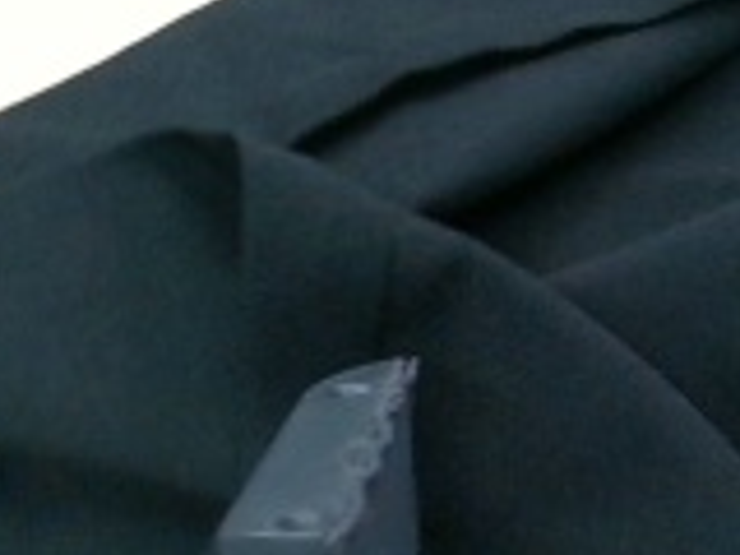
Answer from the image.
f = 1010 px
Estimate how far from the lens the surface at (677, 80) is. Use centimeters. Approx. 15.2 cm.
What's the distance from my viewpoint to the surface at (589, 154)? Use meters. Approx. 0.152 m.
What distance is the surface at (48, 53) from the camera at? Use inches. Approx. 6.9 in.
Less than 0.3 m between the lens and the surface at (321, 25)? Yes.
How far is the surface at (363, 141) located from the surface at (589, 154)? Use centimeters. Approx. 3.4 cm.
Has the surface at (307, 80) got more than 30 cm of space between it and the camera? No.
